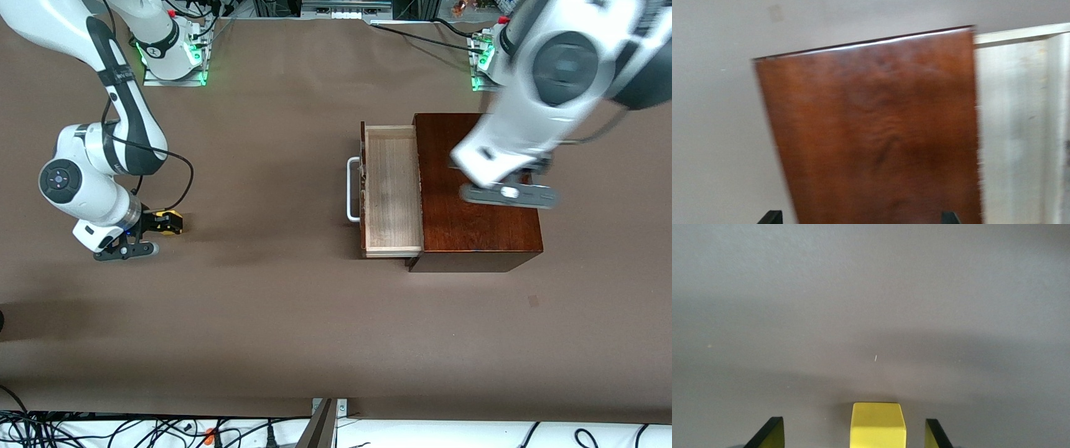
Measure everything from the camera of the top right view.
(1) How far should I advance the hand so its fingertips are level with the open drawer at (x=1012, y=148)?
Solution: 232 mm
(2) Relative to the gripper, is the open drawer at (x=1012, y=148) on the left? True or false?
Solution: false
